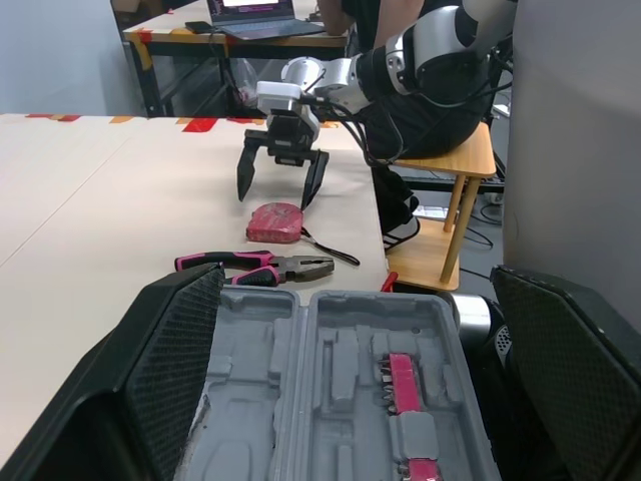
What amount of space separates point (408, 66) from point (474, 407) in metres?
0.331

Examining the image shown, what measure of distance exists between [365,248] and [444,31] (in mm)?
227

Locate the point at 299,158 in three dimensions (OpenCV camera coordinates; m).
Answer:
(-0.031, -0.101, 0.498)

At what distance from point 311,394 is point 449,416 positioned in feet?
0.316

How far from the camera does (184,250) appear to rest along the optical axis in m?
0.419

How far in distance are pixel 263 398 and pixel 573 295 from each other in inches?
9.62

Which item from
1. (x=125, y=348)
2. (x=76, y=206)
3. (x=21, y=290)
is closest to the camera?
(x=125, y=348)

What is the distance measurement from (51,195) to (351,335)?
0.438m

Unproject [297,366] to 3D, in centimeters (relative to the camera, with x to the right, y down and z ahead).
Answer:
(-2.0, 9.4, 29.4)

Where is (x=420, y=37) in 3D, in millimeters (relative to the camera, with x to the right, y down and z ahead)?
(96, -205, 401)

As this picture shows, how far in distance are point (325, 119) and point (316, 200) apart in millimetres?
106

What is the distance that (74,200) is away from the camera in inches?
19.55

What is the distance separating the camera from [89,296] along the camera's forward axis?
0.365 m

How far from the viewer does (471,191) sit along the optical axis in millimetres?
1133

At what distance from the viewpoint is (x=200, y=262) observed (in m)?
0.401

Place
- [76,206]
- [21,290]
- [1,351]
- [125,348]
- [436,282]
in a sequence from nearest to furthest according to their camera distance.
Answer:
1. [125,348]
2. [1,351]
3. [21,290]
4. [76,206]
5. [436,282]

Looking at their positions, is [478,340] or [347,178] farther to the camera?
[347,178]

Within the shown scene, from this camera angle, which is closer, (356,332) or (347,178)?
(356,332)

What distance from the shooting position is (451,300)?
14.61 inches

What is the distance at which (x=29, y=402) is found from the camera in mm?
281

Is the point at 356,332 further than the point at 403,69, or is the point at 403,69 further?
the point at 403,69

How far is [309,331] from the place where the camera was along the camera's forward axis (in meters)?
0.321

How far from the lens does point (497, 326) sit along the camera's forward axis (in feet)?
1.133
